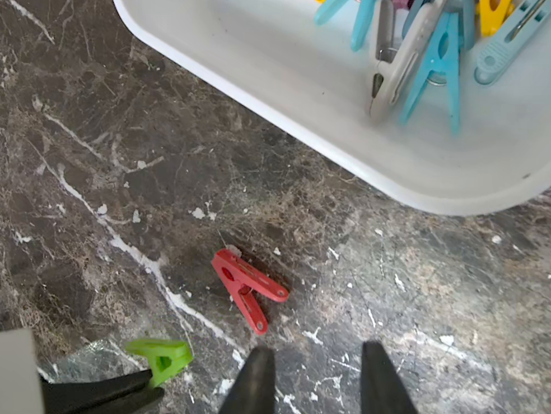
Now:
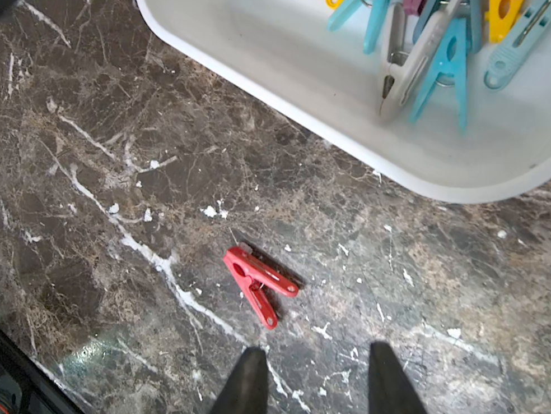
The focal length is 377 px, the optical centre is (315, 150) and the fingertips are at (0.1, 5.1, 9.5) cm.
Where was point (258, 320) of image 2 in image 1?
[248, 324]
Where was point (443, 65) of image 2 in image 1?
[435, 62]
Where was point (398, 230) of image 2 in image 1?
[390, 234]
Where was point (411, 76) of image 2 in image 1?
[400, 74]
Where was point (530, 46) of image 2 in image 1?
[523, 41]
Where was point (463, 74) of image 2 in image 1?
[456, 72]
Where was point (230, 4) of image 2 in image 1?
out of view
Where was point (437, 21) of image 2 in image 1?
[426, 14]
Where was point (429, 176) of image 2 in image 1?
[418, 185]
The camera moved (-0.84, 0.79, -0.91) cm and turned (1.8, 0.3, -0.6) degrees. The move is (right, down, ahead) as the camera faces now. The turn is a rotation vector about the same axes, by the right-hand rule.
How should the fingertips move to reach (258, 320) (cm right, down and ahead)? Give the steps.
In image 1: (248, 324)
Lens distortion: small
With the camera's turn undone = (248, 324) rotated by (-1.8, -0.3, 0.6) degrees = (243, 338)
Disparity in y = 338 - 320 = 18 px
Pixels from centre = 338 - 150 = 188 px
Depth = (focal length * move down - pixels from centre * move ahead) / disparity = (377 * 0.79 - 188 * (-0.91)) / 18 = (297.83 - (-171.08)) / 18 = 468.91 / 18 = 26.1 cm
Right of the camera: about -3.9 cm
Down from the camera: about 11.0 cm
From the fingertips = (right, down, depth) - fingertips = (-3.9, 11.0, 26.1) - (0.1, 5.1, 9.5) = (-4.0, 5.9, 16.6) cm
Would closing now pinch that exact spot? no
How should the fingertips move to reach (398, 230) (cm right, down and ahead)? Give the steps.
In image 1: (390, 234)
Lens distortion: small
With the camera's turn undone = (390, 234) rotated by (-1.8, -0.3, 0.6) degrees = (388, 247)
Disparity in y = 247 - 230 = 17 px
Pixels from centre = 247 - 150 = 97 px
Depth = (focal length * move down - pixels from centre * move ahead) / disparity = (377 * 0.79 - 97 * (-0.91)) / 17 = (297.83 - (-88.27)) / 17 = 386.1 / 17 = 22.7 cm
Right of the camera: about 5.0 cm
Down from the camera: about 4.5 cm
From the fingertips = (right, down, depth) - fingertips = (5.0, 4.5, 22.7) - (0.1, 5.1, 9.5) = (4.9, -0.6, 13.2) cm
Would closing now pinch that exact spot? no
